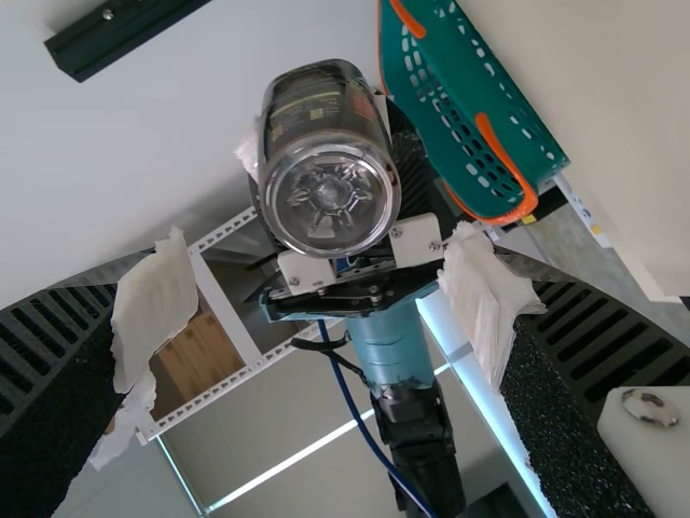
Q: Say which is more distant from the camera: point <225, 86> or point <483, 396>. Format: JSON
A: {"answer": "point <483, 396>"}
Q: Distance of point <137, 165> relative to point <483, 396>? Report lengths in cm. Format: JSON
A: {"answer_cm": 221}
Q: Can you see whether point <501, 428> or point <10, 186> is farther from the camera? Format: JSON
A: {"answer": "point <501, 428>"}
